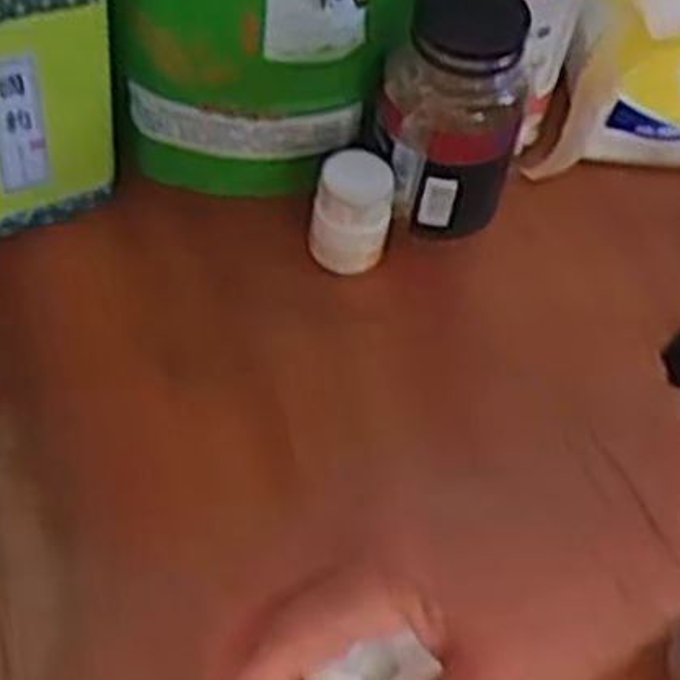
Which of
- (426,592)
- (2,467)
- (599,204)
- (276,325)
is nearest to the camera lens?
(426,592)

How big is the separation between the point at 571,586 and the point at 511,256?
0.279 meters

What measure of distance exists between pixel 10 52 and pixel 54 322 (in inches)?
4.42

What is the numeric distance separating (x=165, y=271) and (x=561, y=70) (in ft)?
0.679

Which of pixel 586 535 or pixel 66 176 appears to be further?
pixel 66 176

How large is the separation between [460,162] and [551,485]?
224 mm

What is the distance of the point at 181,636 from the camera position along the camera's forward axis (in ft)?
1.551

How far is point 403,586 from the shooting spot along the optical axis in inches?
12.85

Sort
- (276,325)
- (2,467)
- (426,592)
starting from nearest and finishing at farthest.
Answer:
1. (426,592)
2. (2,467)
3. (276,325)

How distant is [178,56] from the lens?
1.748 feet

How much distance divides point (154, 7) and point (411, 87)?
12.8 cm

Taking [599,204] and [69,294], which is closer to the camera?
[69,294]

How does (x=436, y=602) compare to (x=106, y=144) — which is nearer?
(x=436, y=602)

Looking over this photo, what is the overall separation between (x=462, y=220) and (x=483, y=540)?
0.866 feet

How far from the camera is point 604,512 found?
0.333 metres

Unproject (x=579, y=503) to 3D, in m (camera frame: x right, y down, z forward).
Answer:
(0.064, 0.044, 0.336)

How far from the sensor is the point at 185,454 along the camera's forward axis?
0.513 meters

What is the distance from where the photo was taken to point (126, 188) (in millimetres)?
578

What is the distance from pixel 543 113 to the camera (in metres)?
0.602

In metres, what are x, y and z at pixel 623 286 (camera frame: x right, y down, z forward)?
(0.130, -0.025, 0.582)

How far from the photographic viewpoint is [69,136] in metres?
0.531

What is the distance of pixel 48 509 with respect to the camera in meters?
0.490

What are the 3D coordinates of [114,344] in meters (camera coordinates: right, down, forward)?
(-0.095, 0.002, 0.528)
